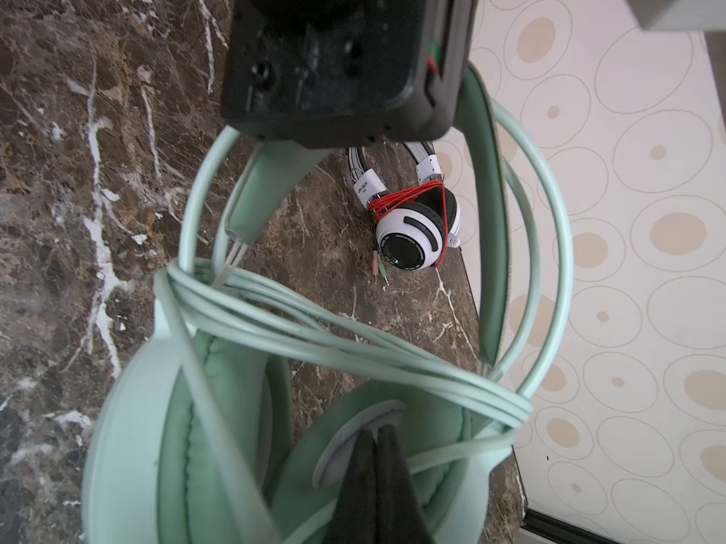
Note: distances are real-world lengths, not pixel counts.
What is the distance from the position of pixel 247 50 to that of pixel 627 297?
610mm

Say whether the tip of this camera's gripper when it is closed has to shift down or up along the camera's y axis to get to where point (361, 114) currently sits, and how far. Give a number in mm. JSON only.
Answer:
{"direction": "up", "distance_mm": 85}

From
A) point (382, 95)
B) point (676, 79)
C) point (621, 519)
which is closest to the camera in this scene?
point (382, 95)

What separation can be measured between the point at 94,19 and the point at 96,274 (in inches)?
8.35

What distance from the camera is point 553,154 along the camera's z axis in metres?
0.501

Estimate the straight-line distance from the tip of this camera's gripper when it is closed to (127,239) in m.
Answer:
0.280

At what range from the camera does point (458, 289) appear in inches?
23.24

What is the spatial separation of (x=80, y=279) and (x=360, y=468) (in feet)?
0.924

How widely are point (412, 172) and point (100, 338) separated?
47.5 centimetres

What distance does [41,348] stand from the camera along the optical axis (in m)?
0.230

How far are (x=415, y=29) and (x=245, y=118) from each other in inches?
2.07

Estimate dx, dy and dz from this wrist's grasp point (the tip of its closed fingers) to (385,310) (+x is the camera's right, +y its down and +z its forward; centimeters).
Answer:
(3.1, 0.5, 36.3)

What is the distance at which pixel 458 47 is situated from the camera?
8.1 centimetres

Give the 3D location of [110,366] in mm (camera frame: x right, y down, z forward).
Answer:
(-199, 70, 252)

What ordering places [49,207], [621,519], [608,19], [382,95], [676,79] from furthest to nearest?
1. [621,519]
2. [608,19]
3. [676,79]
4. [49,207]
5. [382,95]

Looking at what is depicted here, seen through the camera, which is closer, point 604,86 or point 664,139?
point 664,139

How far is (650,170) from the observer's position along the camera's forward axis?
0.419m

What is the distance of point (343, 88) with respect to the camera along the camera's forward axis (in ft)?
0.245

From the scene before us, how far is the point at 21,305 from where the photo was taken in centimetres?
22.7

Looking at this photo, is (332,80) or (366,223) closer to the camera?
(332,80)

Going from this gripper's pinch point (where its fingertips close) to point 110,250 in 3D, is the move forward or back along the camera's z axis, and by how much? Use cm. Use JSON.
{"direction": "forward", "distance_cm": 16.7}

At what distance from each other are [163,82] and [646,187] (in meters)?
0.626

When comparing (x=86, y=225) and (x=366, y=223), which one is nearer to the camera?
(x=86, y=225)

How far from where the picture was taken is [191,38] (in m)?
0.330

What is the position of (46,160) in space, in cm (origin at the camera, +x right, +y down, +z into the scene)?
(-24.3, -8.0, 24.6)

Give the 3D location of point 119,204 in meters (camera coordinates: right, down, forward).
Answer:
(-0.207, -0.054, 0.270)

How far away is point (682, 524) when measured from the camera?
0.486 metres
